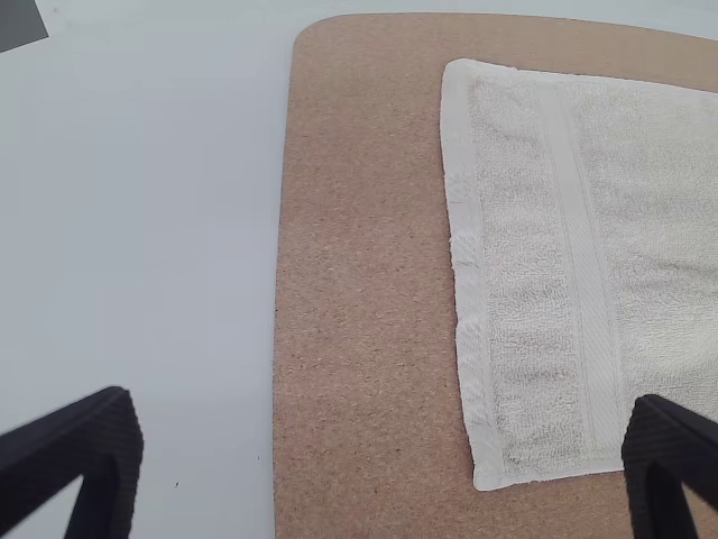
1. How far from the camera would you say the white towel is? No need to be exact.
348 millimeters
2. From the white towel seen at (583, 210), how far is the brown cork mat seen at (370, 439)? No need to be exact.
181 millimeters
